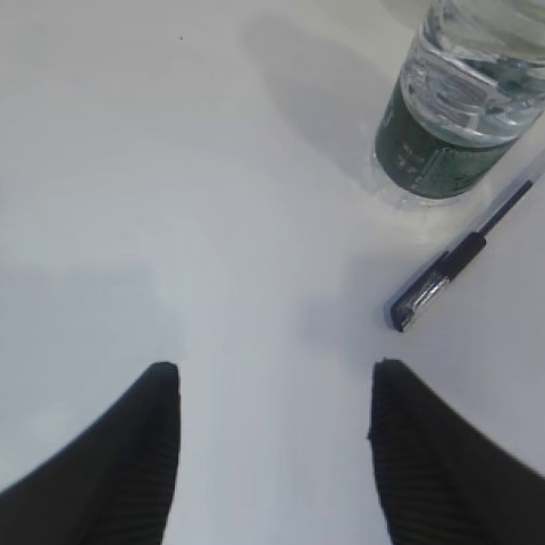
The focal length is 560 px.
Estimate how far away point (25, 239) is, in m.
0.306
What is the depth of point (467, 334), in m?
0.290
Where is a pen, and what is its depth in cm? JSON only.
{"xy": [452, 261], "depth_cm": 29.6}
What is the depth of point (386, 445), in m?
0.106
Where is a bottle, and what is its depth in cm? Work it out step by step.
Pixel: (489, 61)
Edge pixels: (408, 56), (541, 113)
Size in pixels = sqrt((541 - 408)^2 + (113 - 56)^2) = 145 px
Actual size ≈ 5.6 cm
Depth = focal length * actual size / size in pixels = 560 * 5.6 / 145 = 21.6 cm
